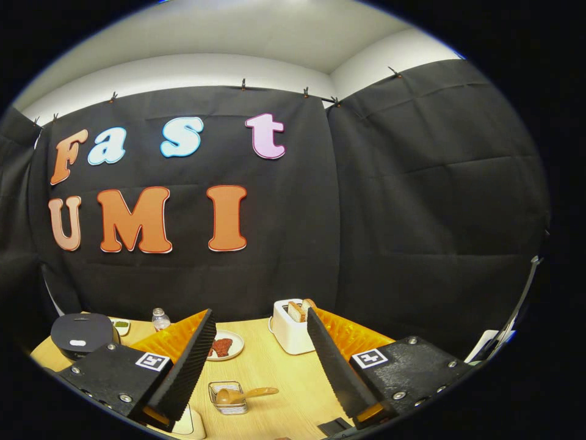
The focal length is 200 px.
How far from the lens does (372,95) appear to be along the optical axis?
0.749 meters

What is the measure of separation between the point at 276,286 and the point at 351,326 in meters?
0.809

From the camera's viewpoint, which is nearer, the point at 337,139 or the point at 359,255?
the point at 359,255

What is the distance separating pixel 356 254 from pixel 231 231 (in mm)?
589

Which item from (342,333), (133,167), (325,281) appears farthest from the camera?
(325,281)

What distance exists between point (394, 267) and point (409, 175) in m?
0.424

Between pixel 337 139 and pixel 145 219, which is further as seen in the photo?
pixel 337 139

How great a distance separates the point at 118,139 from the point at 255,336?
1163mm

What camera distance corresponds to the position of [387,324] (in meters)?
0.673

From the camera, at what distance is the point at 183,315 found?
2.250 ft

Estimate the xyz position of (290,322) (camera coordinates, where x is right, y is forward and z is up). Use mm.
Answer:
(7, 513, -351)

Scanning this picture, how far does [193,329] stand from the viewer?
10.0cm

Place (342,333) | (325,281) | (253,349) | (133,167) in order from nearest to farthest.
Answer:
1. (342,333)
2. (253,349)
3. (133,167)
4. (325,281)

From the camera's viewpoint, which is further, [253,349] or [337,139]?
[337,139]

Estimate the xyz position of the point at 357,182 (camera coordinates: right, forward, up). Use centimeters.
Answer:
(32.0, 90.2, 20.6)

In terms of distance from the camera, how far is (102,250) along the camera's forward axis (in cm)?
53.3

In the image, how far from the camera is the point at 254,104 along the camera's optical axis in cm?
82.1

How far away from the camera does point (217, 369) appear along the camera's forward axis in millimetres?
390

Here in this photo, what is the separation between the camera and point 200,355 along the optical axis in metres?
0.081

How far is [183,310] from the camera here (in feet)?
2.255

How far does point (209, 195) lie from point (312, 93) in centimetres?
96.1

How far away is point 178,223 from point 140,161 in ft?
1.213

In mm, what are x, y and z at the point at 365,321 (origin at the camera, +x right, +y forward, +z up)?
(374, 776, -538)
